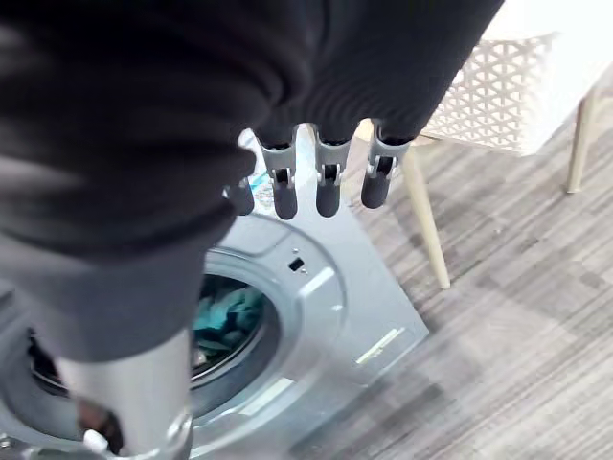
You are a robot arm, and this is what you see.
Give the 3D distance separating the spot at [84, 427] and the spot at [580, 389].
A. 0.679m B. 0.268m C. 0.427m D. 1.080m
A
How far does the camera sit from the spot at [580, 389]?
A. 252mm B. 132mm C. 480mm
C
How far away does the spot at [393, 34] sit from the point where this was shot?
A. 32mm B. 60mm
B
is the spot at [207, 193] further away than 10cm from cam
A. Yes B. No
B
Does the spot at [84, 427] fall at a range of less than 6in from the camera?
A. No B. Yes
B
